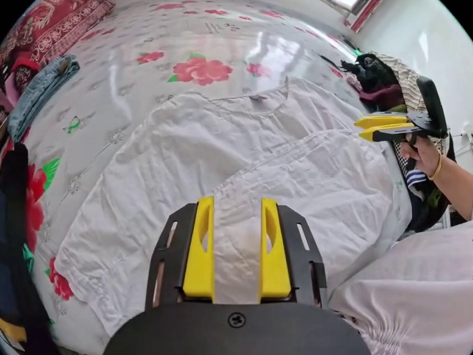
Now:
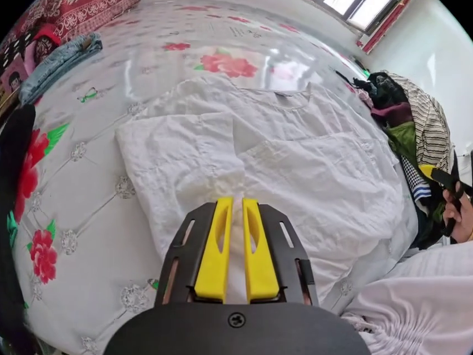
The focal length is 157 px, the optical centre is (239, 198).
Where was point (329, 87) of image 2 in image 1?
[312, 75]
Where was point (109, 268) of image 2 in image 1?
[119, 283]
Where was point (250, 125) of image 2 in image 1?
[224, 141]
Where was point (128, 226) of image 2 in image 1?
[129, 248]
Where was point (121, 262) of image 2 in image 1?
[128, 277]
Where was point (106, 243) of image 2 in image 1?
[114, 264]
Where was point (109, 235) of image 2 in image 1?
[115, 256]
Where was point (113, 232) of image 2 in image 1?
[117, 254]
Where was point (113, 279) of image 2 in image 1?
[124, 290]
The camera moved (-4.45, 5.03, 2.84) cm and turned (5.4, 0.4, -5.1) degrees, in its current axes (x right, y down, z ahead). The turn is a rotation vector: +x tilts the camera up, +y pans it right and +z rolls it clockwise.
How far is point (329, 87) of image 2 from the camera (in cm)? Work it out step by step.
Match in image 1: (312, 75)
Lens distortion: too large to triangulate
Depth by eye ≈ 51.4 cm
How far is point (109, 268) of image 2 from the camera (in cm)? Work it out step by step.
Match in image 1: (119, 283)
Lens distortion: too large to triangulate
Depth by eye ≈ 16.0 cm
